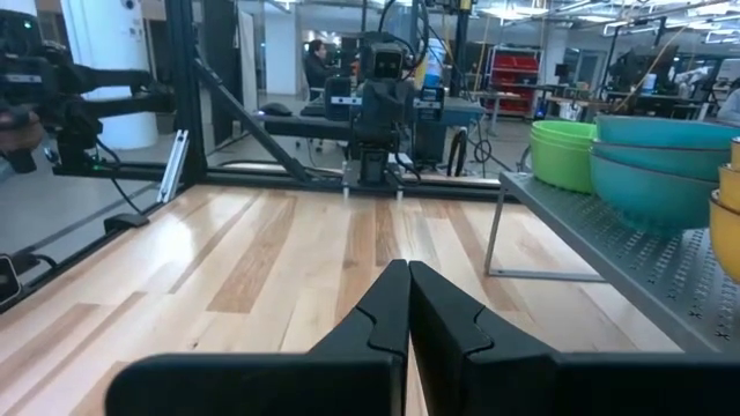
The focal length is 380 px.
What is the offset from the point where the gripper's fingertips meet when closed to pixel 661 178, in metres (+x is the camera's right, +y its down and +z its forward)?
(0.191, -0.041, 0.148)

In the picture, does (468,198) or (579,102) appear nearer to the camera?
(468,198)

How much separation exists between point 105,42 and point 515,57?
11.738 feet

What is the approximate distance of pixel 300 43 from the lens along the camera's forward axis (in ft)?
11.70

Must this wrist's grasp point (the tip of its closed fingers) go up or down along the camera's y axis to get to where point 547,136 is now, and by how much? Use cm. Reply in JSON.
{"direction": "up", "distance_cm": 9.6}

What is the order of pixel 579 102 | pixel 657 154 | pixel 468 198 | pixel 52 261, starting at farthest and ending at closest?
pixel 579 102
pixel 468 198
pixel 52 261
pixel 657 154

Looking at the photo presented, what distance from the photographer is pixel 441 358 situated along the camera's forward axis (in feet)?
0.24

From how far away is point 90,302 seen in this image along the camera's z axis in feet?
1.25

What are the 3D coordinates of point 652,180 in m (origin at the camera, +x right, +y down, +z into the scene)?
(0.198, -0.021, 0.262)

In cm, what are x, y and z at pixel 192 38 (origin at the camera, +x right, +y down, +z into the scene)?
(-31.7, -30.4, 65.5)

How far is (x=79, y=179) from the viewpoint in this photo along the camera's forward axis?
75.3cm

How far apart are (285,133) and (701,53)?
169.43 inches

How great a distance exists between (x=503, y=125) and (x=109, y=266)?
12.817 feet

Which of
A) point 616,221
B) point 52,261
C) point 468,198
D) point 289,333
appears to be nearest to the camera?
point 616,221

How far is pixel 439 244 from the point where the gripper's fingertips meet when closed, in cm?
47.0

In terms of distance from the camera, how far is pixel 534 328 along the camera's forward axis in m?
0.39

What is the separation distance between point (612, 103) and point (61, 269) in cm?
409.0

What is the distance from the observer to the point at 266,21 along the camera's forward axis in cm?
355.9

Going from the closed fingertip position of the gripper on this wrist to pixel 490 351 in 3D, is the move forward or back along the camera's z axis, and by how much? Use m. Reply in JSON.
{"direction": "back", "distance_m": 0.052}

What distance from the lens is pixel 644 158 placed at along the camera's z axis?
261mm

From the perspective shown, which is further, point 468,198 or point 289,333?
point 468,198

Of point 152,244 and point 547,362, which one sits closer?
point 547,362

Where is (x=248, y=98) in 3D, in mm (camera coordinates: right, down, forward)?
(-1193, -1079, 3588)

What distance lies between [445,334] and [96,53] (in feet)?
12.39

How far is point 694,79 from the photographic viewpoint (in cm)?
345.1

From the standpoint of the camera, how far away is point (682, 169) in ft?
0.82

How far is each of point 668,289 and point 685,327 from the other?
0.126ft
